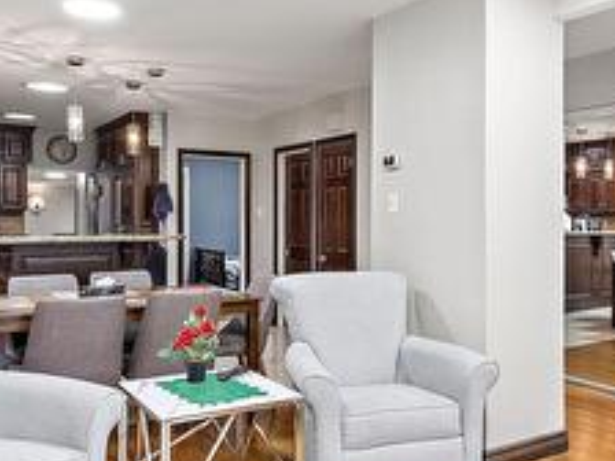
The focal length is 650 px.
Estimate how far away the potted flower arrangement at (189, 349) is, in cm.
262.9
